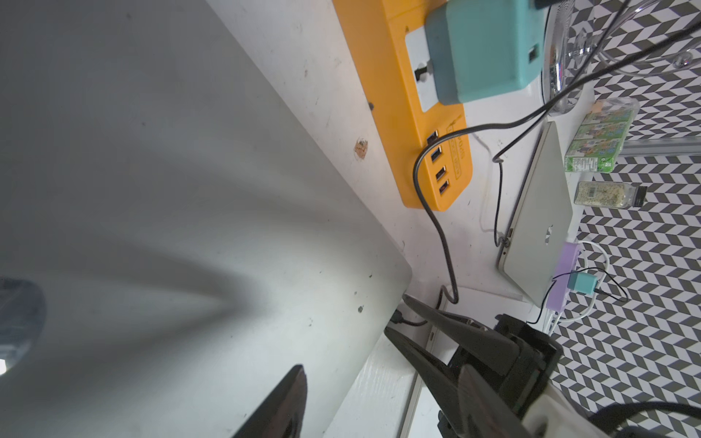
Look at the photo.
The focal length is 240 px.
Along the gripper's pointing direction, would the orange power strip lie beyond a 4 cm advance?
Answer: Yes.
Tell me which way, left or right, the TCP should go for the silver laptop. Tell me briefly.
Answer: Right, that's it.
In the end effector's frame, what displacement reaches the teal charger located at (x=485, y=37)? Answer in a sentence.
Answer: The teal charger located at (x=485, y=37) is 5.4 cm to the right, 11.1 cm up and 7.3 cm forward.
What lateral and vertical jog brings the TCP onto the line toward the orange power strip? Answer in a sentence.
Answer: 0.6 cm to the right and 11.8 cm up should do it.
how far in front of the tool tip is the silver laptop, along the approach
Tell me briefly.
Answer: About 27.7 cm, forward only.
